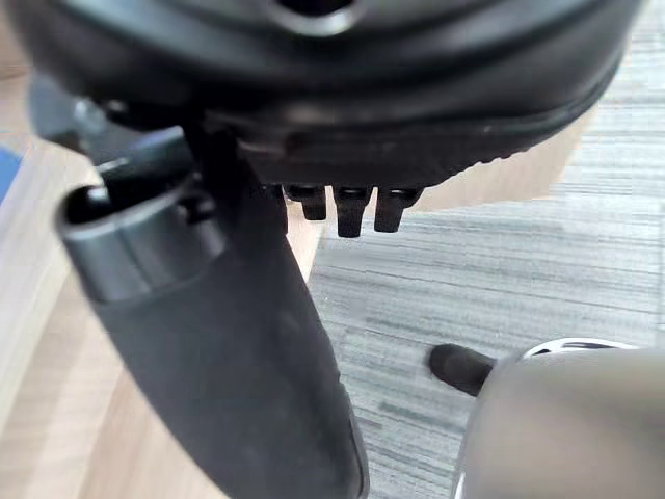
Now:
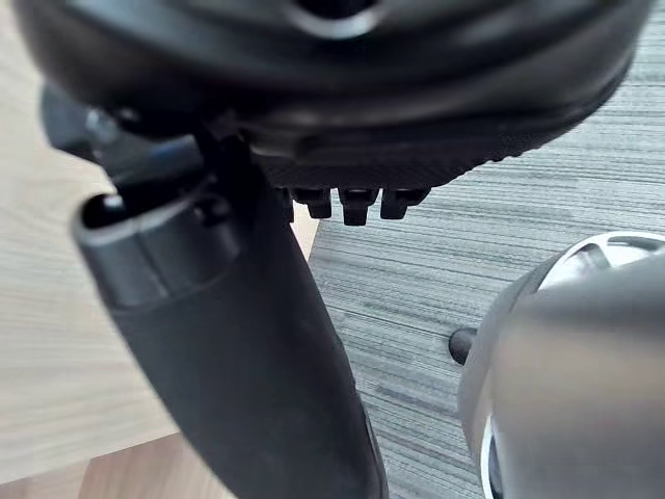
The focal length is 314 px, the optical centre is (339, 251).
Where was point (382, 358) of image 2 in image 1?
[384, 373]
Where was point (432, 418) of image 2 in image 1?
[437, 433]
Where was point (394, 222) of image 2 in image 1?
[393, 238]
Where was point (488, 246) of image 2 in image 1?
[485, 260]
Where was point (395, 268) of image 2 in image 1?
[395, 283]
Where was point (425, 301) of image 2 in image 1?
[425, 315]
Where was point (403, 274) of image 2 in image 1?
[403, 288]
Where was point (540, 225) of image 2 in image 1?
[534, 237]
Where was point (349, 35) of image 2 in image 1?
moved
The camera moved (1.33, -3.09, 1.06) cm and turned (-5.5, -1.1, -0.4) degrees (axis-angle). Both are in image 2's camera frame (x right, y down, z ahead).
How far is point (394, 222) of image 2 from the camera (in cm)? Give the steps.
Match in image 1: (393, 238)
Lens distortion: small
Corrected for the turn = (393, 238) rotated by (5.5, 1.1, 0.4) degrees = (400, 208)
Shift in y = 208 - 222 = -14 px
Pixels from centre = 208 - 251 = -43 px
Depth = (focal length * move down - pixels from centre * move ahead) / shift = (314 * (-3.09) - (-43) * 1.06) / (-14) = (-970.26 - (-45.58)) / (-14) = -924.68 / (-14) = 66.0 cm
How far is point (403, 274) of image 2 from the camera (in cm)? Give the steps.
Match in image 1: (403, 288)
Lens distortion: small
Corrected for the turn = (403, 288) rotated by (5.5, 1.1, 0.4) degrees = (409, 258)
Shift in y = 258 - 274 = -16 px
Pixels from centre = 258 - 251 = 7 px
Depth = (focal length * move down - pixels from centre * move ahead) / shift = (314 * (-3.09) - 7 * 1.06) / (-16) = (-970.26 - 7.42) / (-16) = -977.68 / (-16) = 61.1 cm
